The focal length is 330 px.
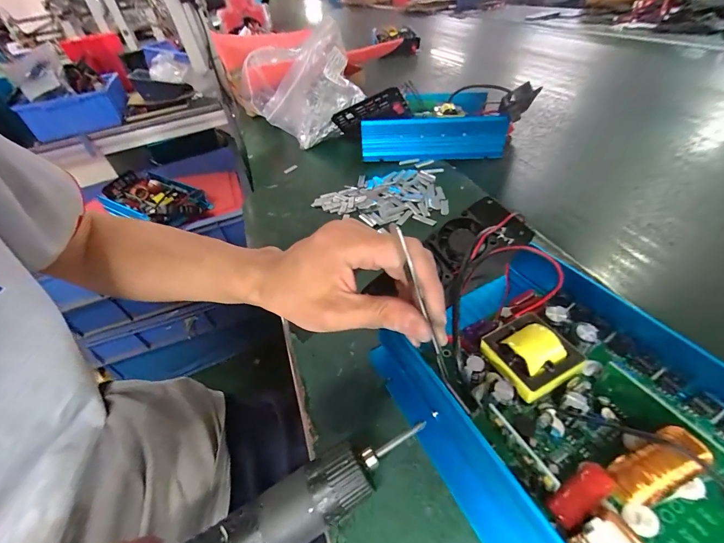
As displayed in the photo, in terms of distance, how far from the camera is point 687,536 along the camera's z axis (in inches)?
6.19

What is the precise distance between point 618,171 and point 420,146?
1.842 ft

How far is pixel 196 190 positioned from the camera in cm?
82.4

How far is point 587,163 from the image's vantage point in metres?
0.771

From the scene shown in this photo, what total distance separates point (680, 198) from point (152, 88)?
53.13 inches

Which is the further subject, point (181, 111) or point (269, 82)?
point (181, 111)

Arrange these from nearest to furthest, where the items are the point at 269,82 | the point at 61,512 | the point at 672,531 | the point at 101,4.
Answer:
1. the point at 672,531
2. the point at 61,512
3. the point at 269,82
4. the point at 101,4

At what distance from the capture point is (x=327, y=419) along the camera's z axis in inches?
9.65

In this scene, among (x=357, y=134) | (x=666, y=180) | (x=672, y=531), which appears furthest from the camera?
(x=666, y=180)

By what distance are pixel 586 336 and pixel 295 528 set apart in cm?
20.6

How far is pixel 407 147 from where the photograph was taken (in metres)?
0.511

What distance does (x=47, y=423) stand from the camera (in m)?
0.222

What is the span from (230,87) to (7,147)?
753mm

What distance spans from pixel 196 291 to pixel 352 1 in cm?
267.0

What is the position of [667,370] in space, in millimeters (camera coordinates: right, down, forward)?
(183, 59, 199)

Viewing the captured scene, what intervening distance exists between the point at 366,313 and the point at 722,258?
0.961 m

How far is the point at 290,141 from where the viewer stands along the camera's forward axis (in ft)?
2.215

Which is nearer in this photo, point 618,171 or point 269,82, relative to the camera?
point 269,82

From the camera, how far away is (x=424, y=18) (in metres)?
1.600

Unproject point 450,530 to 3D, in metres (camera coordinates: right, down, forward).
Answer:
(0.050, 0.146, 0.187)

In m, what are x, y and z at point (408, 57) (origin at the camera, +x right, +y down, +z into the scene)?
(0.150, -0.698, 1.067)

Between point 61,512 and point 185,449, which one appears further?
point 185,449

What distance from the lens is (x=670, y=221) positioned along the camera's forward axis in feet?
2.518
